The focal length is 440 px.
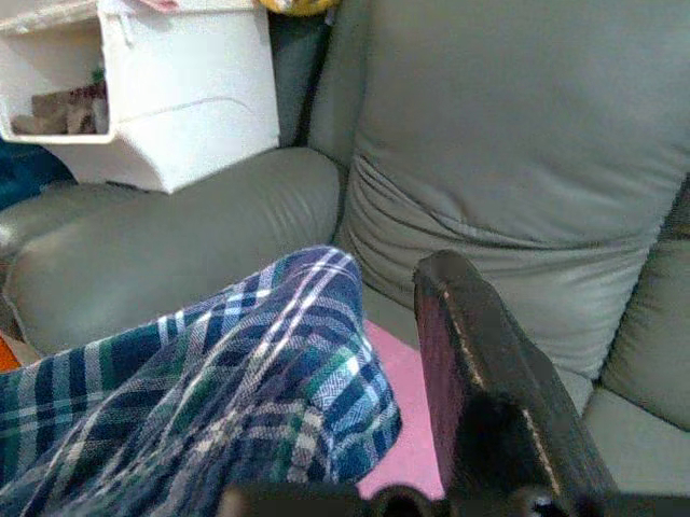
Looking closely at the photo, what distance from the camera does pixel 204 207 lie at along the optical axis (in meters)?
0.749

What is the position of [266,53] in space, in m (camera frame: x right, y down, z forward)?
(-0.154, -0.395, 0.877)

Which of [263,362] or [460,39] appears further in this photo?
[460,39]

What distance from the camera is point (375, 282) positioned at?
0.779 metres

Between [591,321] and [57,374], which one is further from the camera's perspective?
[591,321]

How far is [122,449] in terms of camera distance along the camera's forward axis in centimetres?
9.6

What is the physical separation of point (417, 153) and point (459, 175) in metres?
0.081

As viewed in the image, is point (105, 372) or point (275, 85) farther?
point (275, 85)

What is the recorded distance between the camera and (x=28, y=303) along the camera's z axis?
1.945ft

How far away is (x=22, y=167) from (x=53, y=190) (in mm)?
64

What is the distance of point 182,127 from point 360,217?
0.339 m

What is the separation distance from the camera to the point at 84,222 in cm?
70.0

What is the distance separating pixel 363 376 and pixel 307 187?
0.763 m

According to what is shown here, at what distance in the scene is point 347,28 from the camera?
872 mm

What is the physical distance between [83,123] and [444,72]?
0.591 meters

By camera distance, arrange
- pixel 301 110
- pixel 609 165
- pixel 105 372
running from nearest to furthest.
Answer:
pixel 105 372 → pixel 609 165 → pixel 301 110

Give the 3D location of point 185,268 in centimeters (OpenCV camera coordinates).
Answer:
(-24.6, 2.5, 68.5)

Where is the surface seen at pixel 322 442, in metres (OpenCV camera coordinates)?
(-0.004, 0.037, 0.085)

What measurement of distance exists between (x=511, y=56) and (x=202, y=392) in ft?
2.052

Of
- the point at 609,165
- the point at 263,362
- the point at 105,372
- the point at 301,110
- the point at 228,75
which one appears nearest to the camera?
the point at 263,362

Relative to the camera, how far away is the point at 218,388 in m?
0.095

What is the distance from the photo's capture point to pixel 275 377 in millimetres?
93

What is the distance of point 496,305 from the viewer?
0.242 feet
